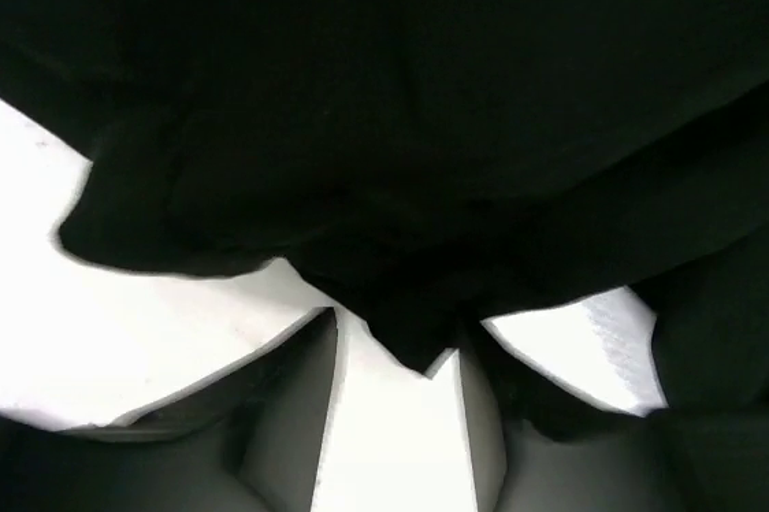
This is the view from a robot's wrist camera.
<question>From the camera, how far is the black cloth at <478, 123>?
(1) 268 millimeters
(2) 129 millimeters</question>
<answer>2</answer>
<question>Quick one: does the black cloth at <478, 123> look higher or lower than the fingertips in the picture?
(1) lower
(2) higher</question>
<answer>2</answer>
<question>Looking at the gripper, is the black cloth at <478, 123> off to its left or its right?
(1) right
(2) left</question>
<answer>1</answer>
